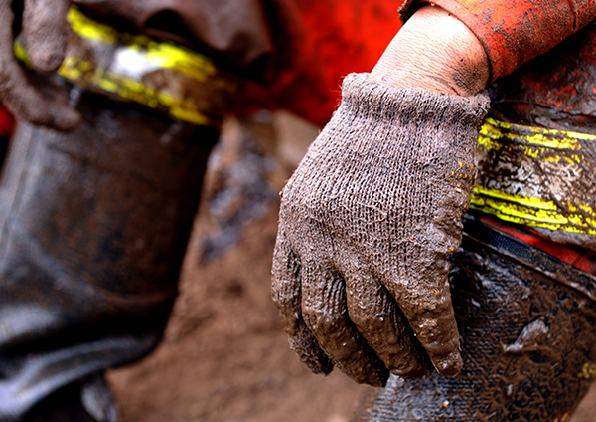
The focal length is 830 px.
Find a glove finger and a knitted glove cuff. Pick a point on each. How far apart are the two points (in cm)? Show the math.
Glove finger: pixel (293, 308), depth ≈ 50.0 cm
Knitted glove cuff: pixel (409, 105), depth ≈ 46.4 cm
Gap across the image ≈ 13.4 cm
Depth gap = 50.0 − 46.4 = 3.6 cm
Distance = √(gap across the image² + depth gap²) = √(13.4² + 3.6²) = 13.9 cm
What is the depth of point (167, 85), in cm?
71.3
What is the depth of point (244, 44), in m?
0.703
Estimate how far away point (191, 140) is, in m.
0.764
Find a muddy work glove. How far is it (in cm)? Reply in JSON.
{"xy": [376, 232], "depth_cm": 46.2}
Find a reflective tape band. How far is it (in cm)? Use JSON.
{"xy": [142, 71], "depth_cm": 70.3}
